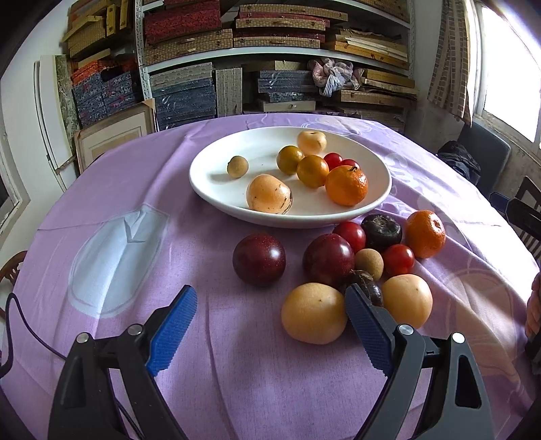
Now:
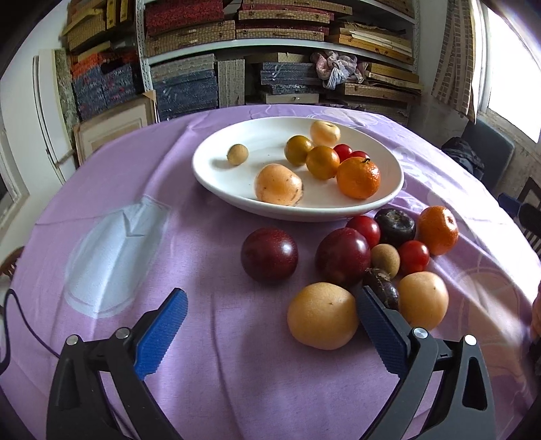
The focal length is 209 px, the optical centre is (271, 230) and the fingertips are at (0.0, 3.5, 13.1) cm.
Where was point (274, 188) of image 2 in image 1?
[264, 197]
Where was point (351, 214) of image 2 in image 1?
[338, 220]
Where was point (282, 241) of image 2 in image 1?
[270, 246]
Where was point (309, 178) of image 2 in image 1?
[300, 187]
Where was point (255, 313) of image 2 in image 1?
[247, 313]
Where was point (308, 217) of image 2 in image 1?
[296, 224]
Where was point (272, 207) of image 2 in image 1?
[262, 215]
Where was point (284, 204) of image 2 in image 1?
[273, 212]
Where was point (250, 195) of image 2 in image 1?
[242, 204]
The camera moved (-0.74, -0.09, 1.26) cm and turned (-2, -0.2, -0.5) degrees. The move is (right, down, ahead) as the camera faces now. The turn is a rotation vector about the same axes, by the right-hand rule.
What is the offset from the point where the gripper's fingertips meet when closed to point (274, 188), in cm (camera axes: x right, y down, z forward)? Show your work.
Match in image 1: (264, 197)
Lens distortion: small
Corrected for the turn = (264, 197) rotated by (2, 0.2, 0.5) degrees = (265, 189)
Parallax in x = 265 − 274 = -9 px, too small to triangulate
Depth by eye ≈ 16.2 cm
Right of the camera = (x − centre x) × depth / focal length = (274 − 271) × 16.2 / 209 = 0.2 cm
Down from the camera = (y − centre y) × depth / focal length = (188 − 230) × 16.2 / 209 = -3.3 cm
Offset = (right, down, depth) − fingertips = (0.2, -3.3, 16.2) − (0.0, 3.5, 13.1) = (0.2, -6.8, 3.1) cm
Between the fingers? no
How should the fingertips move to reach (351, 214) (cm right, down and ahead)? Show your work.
Match in image 1: (338, 220)
Lens distortion: too large to triangulate
Depth by eye ≈ 15.5 cm
Right of the camera ≈ 6.3 cm
Down from the camera ≈ -1.2 cm
Offset = (right, down, depth) − fingertips = (6.3, -1.2, 15.5) − (0.0, 3.5, 13.1) = (6.3, -4.7, 2.4) cm
Between the fingers? no
